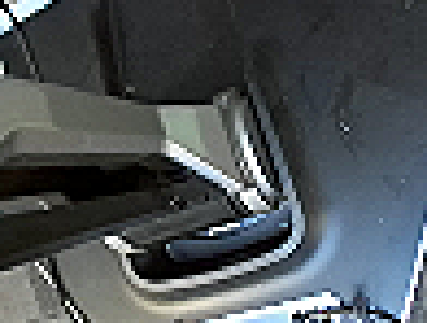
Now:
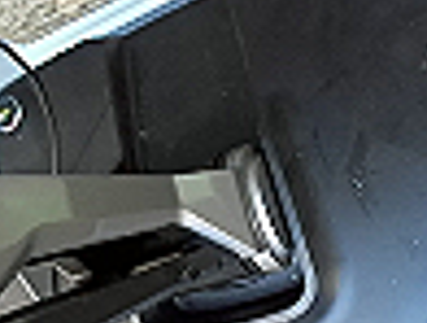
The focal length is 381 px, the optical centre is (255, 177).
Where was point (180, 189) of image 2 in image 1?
[165, 120]
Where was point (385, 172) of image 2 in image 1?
[371, 113]
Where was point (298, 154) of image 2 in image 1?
[285, 98]
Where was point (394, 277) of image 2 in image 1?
[379, 215]
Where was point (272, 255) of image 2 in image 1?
[258, 193]
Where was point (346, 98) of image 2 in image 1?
[332, 41]
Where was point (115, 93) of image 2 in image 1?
[100, 47]
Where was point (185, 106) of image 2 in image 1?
[171, 58]
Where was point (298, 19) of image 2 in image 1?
out of view
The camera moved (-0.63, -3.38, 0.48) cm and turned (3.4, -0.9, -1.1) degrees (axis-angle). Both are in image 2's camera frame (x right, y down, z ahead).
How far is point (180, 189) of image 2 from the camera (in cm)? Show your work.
Same point in image 1: (165, 120)
Lens distortion: small
Without the rotation = (165, 120) rotated by (-3.4, 0.9, 1.1) degrees = (173, 141)
Parallax in y = 141 - 189 = -48 px
Pixels from centre = 141 - 177 = -36 px
Depth = (focal length * move down - pixels from centre * move ahead) / parallax = (381 * (-3.38) - (-36) * 0.48) / (-48) = (-1287.78 - (-17.28)) / (-48) = -1270.5 / (-48) = 26.5 cm
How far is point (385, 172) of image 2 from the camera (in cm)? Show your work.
Same point in image 1: (371, 113)
Lens distortion: small
Without the rotation = (371, 113) rotated by (-3.4, 0.9, 1.1) degrees = (378, 138)
Parallax in y = 138 - 172 = -34 px
Pixels from centre = 138 - 177 = -39 px
Depth = (focal length * move down - pixels from centre * move ahead) / parallax = (381 * (-3.38) - (-39) * 0.48) / (-34) = (-1287.78 - (-18.72)) / (-34) = -1269.06 / (-34) = 37.3 cm
